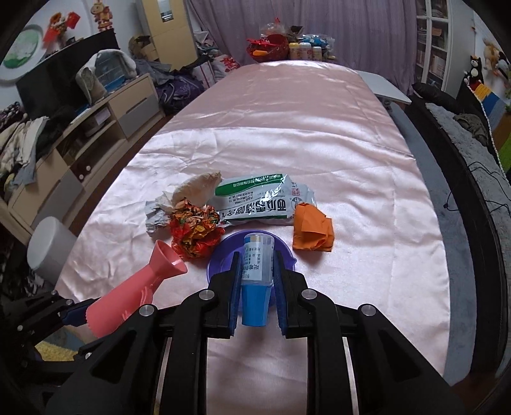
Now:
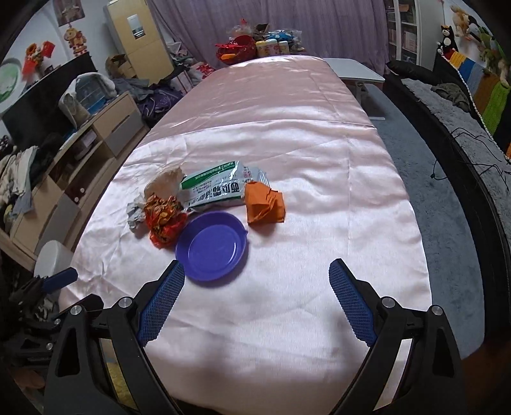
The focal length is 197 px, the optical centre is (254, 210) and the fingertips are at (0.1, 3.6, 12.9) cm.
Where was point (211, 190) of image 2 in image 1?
[254, 203]
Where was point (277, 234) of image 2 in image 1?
[324, 264]
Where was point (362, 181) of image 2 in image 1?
[405, 217]
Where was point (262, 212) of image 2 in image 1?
[318, 242]
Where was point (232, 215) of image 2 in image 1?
[277, 237]
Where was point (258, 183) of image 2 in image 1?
[310, 206]
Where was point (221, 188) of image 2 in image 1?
[266, 204]
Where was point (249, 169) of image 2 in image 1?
[297, 187]
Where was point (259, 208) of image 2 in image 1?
[314, 237]
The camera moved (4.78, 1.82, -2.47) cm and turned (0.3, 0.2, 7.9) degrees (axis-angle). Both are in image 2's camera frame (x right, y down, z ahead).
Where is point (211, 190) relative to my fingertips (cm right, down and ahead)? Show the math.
Match in image 1: (254, 203)
Lens distortion: small
With the camera's turn undone = (254, 203) rotated by (-0.3, -0.2, -7.9) degrees = (252, 204)
Disparity in x = 252 - 211 = 41 px
Pixels from centre = 252 - 254 = -2 px
Depth = (focal length * move right - pixels from centre * move ahead) / disparity = (197 * 4.78 - (-2) * (-2.47)) / 41 = (941.66 - 4.94) / 41 = 936.72 / 41 = 22.8 cm
Right of the camera = (x - centre x) * depth / focal length = (211 - 254) * 22.8 / 197 = -5.0 cm
Down from the camera = (y - centre y) * depth / focal length = (190 - 210) * 22.8 / 197 = -2.3 cm
From the fingertips = (right, down, depth) - fingertips = (-5.0, -2.3, 22.8) - (0.1, 3.6, 12.9) = (-5.1, -5.9, 9.9) cm
Between the fingers? no
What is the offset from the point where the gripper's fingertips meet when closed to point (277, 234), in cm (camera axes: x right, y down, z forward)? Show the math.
Match in image 1: (324, 264)
Lens distortion: too large to triangulate
Estimated depth ≈ 19.4 cm
Right of the camera = (x - centre x) * depth / focal length = (277 - 254) * 19.4 / 197 = 2.3 cm
Down from the camera = (y - centre y) * depth / focal length = (234 - 210) * 19.4 / 197 = 2.4 cm
From the fingertips = (right, down, depth) - fingertips = (2.3, 2.4, 19.4) - (0.1, 3.6, 12.9) = (2.2, -1.2, 6.5) cm
Between the fingers? no
